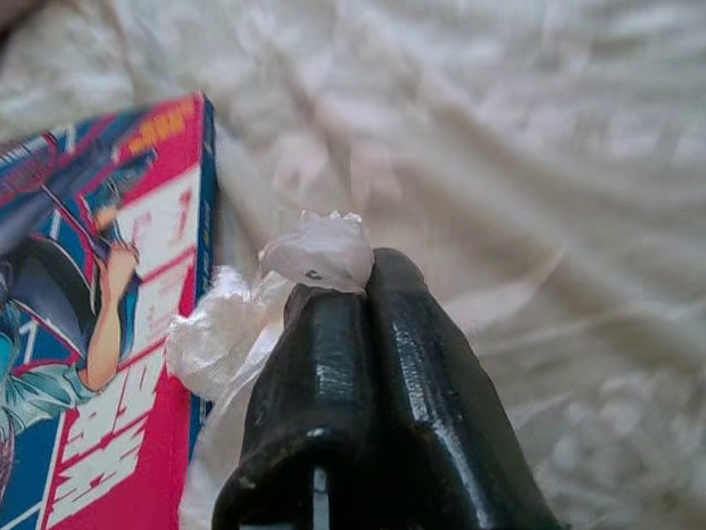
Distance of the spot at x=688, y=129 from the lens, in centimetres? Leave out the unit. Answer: 18.4
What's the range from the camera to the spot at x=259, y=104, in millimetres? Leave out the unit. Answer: 233
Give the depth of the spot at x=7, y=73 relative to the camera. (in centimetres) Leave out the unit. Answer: 28.7
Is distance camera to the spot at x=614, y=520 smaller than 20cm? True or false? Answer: True
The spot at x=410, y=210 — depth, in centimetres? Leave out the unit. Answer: 18.4
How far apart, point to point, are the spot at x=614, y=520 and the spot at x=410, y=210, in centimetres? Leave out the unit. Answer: 11.9
